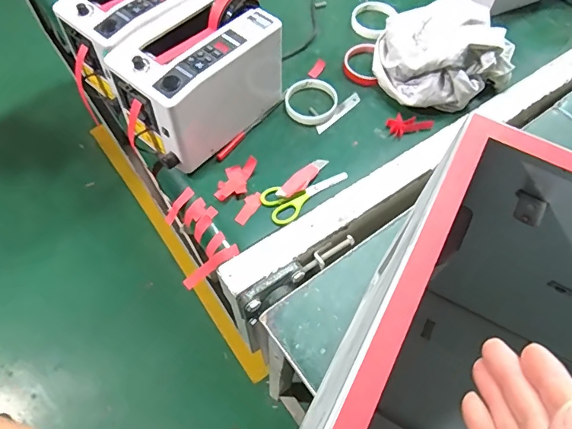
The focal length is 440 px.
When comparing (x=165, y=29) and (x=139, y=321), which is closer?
(x=165, y=29)

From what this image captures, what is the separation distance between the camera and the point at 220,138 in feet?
2.13

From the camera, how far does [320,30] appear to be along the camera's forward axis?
816 mm

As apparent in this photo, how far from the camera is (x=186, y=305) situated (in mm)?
1406

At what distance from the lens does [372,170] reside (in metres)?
0.66

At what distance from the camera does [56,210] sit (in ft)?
4.74

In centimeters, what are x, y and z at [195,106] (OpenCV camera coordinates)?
(-11.5, -13.8, 56.7)

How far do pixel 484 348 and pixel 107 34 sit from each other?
1.926 ft

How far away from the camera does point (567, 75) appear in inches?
29.49

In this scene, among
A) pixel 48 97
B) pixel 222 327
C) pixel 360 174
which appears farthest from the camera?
pixel 48 97

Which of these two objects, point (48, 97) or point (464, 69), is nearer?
point (464, 69)

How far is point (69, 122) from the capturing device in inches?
71.47

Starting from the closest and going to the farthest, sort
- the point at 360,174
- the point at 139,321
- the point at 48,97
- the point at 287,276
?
the point at 287,276 → the point at 360,174 → the point at 139,321 → the point at 48,97

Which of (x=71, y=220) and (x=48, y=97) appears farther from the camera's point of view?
(x=48, y=97)

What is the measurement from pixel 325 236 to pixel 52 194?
47.46 inches

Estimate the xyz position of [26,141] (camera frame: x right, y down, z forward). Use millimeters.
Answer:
(-1018, -285, 1735)

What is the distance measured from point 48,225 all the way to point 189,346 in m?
0.60

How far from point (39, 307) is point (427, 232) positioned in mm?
1383

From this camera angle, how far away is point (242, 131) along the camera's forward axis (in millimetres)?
676

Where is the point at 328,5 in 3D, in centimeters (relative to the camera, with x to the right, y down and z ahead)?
(8.2, -39.8, 84.4)

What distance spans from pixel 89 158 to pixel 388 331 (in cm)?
147.2

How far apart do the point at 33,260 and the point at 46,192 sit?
23.7cm

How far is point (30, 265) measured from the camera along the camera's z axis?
4.498 ft
